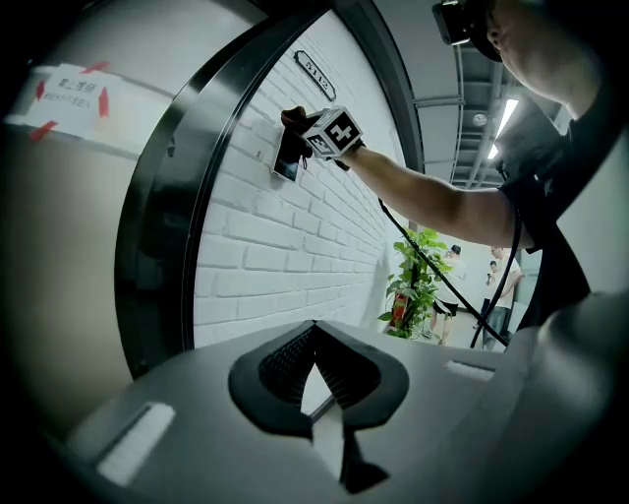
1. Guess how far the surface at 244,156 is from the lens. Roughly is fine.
28 cm
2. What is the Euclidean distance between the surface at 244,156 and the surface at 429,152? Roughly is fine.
292 cm
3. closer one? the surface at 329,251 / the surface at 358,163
the surface at 358,163
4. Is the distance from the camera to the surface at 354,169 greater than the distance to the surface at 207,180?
yes
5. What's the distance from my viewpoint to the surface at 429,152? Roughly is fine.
182 cm
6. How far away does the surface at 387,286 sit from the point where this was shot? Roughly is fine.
168 cm
